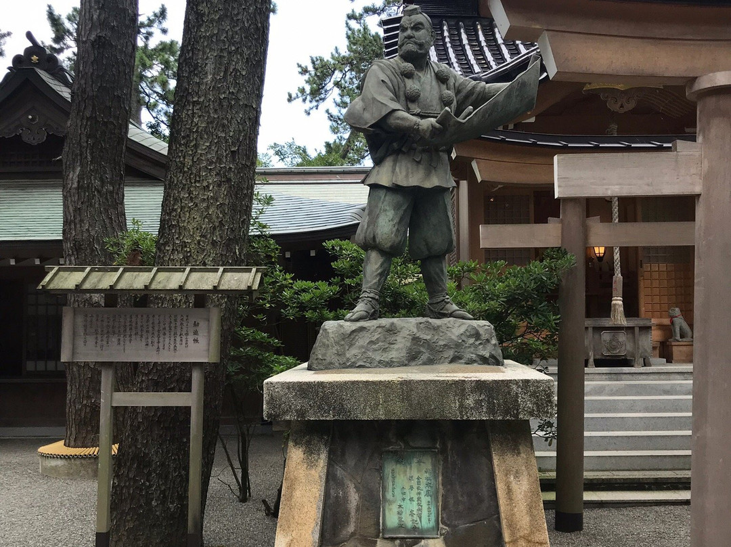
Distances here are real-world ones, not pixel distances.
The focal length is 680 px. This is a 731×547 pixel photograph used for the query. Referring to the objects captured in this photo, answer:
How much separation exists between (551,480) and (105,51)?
5.82m

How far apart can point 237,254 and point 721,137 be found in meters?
3.15

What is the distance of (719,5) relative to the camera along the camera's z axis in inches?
157

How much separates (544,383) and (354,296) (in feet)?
9.10

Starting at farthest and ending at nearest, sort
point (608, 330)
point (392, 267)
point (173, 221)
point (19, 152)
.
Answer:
1. point (19, 152)
2. point (608, 330)
3. point (392, 267)
4. point (173, 221)

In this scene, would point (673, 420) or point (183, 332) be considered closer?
point (183, 332)

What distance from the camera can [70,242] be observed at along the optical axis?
6559mm

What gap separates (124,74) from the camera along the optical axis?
6.44 meters

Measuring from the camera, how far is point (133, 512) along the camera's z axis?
442 centimetres

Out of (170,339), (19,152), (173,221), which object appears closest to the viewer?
(170,339)

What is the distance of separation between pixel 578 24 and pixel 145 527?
4.17 m

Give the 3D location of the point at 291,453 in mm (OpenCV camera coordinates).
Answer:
(-370, 901, 3385)

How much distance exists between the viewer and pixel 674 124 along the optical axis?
396 inches

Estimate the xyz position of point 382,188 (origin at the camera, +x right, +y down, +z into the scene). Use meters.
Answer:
(0.10, -0.50, 3.96)

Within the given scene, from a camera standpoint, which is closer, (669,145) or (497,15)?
(497,15)

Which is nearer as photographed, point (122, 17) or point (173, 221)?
point (173, 221)

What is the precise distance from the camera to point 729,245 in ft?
12.5

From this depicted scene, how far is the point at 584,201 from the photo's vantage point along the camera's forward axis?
5.49 meters

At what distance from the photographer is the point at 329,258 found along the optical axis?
32.4ft

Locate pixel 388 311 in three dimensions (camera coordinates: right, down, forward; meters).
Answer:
(0.19, 0.31, 5.54)

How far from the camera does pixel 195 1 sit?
484cm

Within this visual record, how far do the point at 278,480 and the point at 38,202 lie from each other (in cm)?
593

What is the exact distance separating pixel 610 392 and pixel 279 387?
598 centimetres
